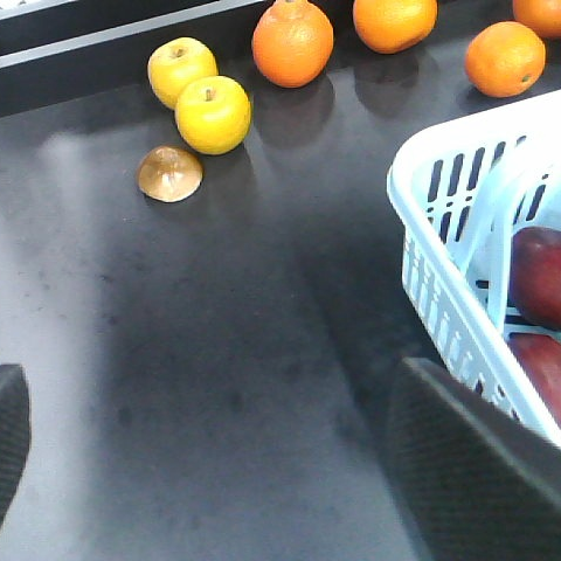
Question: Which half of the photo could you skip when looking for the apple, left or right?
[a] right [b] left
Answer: [b]

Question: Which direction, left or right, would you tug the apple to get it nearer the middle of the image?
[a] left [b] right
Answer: [a]

